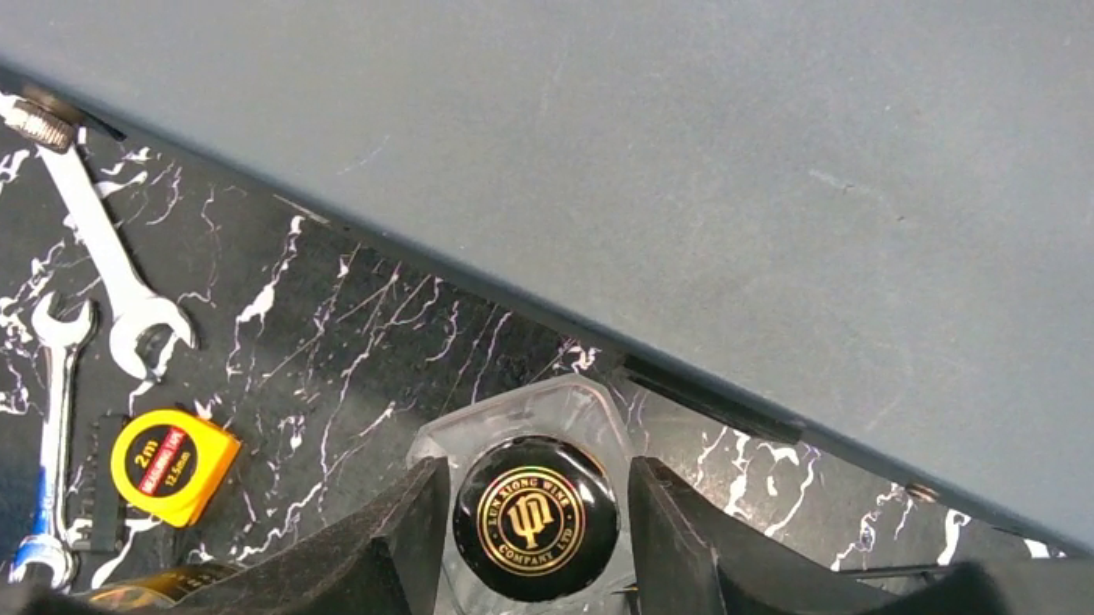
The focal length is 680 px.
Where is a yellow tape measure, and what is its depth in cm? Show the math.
Position in the image: (174, 451)
Endpoints: (118, 437), (216, 486)
Size in pixels = sqrt((216 - 118)**2 + (486 - 437)**2) = 110 px
Real size ~ 6.0 cm
Distance = focal length * real size / size in pixels = 680 * 6.0 / 110 = 37.1 cm
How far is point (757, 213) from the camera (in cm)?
9.8
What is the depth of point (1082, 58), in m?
0.098
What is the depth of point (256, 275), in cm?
40.2
